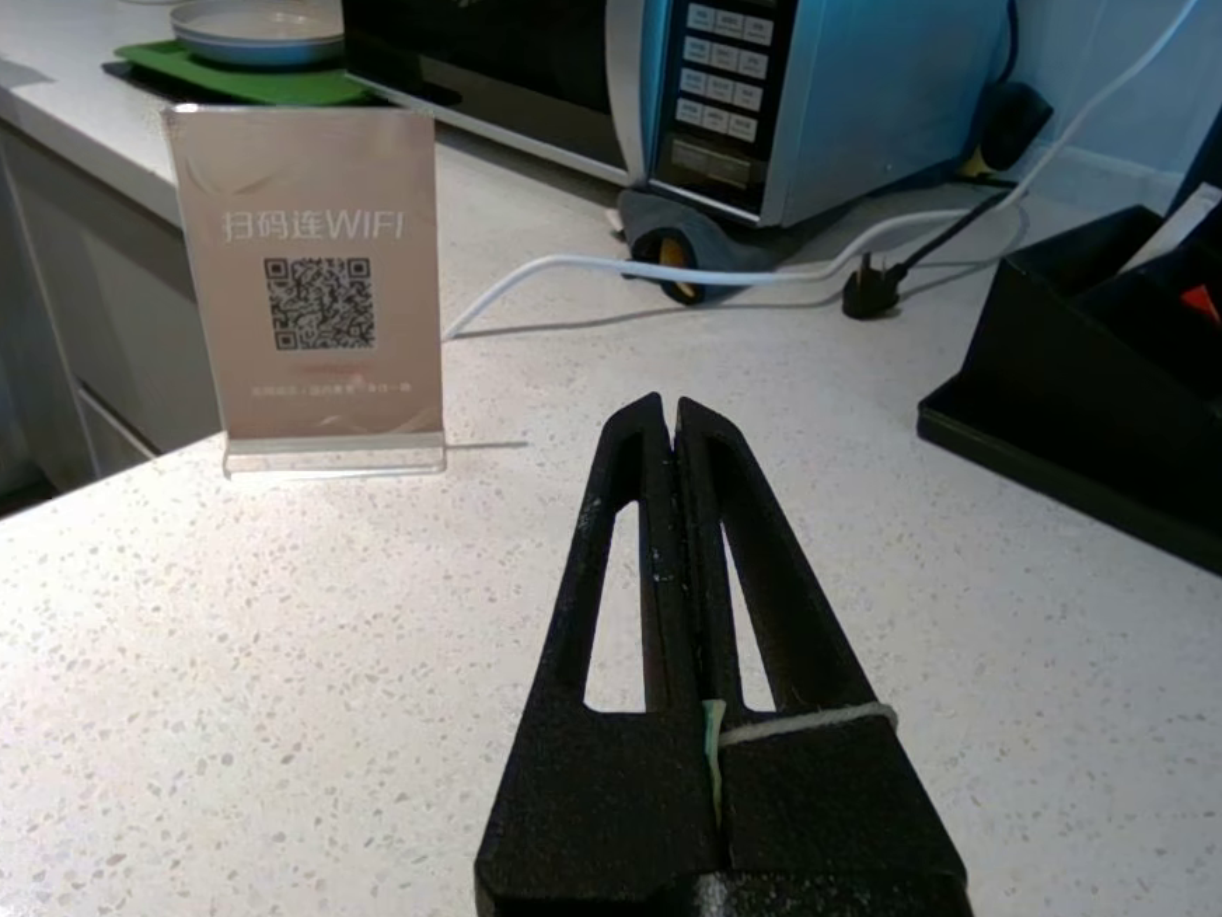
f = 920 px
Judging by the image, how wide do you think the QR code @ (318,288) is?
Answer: 4.3 centimeters
